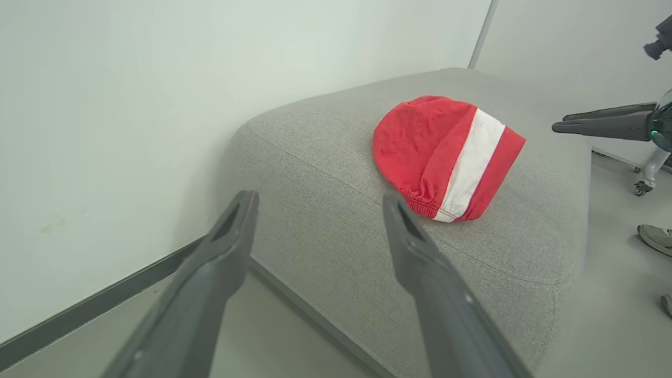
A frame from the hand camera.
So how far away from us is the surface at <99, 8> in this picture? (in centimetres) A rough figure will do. 33 centimetres or so.
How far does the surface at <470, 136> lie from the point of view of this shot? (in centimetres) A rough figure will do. Depth: 38 centimetres.
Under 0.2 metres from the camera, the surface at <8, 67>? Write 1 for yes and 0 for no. 0
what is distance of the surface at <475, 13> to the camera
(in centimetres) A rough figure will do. 140 centimetres.
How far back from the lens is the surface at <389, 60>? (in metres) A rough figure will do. Somewhere near 0.95 metres.
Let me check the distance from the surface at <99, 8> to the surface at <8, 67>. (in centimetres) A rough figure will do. Around 12 centimetres, point to point.
